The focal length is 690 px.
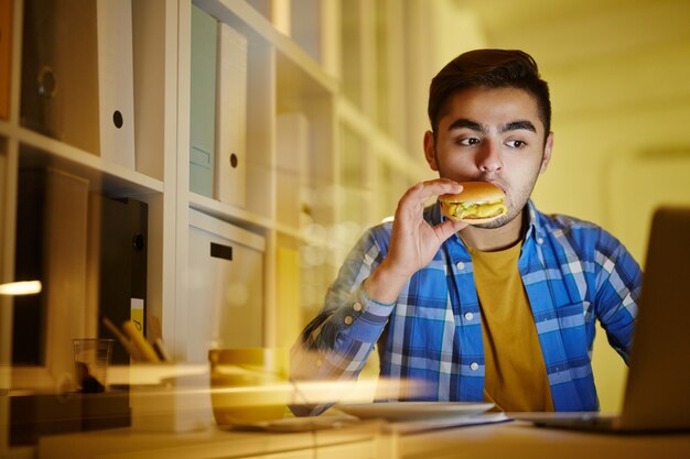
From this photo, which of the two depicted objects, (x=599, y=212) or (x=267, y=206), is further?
(x=599, y=212)

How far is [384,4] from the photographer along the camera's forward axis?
288 cm

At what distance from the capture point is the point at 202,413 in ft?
3.87

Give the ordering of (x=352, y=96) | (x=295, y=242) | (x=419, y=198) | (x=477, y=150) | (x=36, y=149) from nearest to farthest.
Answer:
(x=36, y=149) → (x=419, y=198) → (x=477, y=150) → (x=295, y=242) → (x=352, y=96)

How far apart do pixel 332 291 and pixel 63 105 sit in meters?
0.63

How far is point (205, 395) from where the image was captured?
3.67 feet

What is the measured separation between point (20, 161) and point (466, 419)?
2.44 ft

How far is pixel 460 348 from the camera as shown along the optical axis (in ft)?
4.81

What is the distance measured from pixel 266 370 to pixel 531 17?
3150 millimetres

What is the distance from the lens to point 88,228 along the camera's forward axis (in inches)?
44.1

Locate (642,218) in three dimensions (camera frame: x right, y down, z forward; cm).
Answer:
(154, -6, 358)

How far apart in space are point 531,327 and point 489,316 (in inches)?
3.6

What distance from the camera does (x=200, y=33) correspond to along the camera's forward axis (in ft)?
4.80

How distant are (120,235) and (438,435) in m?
0.77

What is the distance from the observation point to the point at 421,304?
1.54m

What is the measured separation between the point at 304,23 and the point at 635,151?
7.26 ft

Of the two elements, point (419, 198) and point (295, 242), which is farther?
point (295, 242)

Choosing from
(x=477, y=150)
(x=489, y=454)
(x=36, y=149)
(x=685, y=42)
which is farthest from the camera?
(x=685, y=42)

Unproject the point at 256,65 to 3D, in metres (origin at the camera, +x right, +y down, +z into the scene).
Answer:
(-0.22, -0.41, 1.73)

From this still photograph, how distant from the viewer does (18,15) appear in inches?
39.5

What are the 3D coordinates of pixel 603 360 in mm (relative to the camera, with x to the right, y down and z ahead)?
(1303, 661, 3479)

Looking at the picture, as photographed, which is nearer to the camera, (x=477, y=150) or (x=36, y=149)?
(x=36, y=149)

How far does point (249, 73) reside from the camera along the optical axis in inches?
67.7
